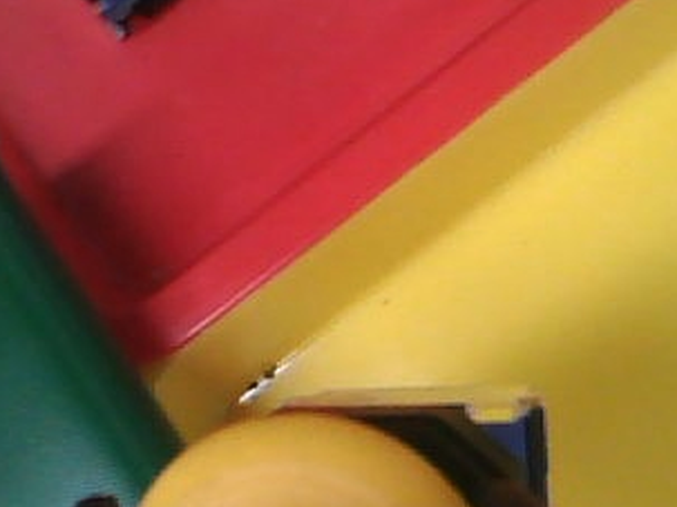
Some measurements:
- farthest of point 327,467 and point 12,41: Point 12,41
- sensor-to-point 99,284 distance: 27.3 centimeters
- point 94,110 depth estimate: 29.8 centimeters
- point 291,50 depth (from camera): 29.4 centimeters
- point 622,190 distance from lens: 27.6 centimeters
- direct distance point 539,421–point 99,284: 16.9 centimeters
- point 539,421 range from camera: 12.6 centimeters
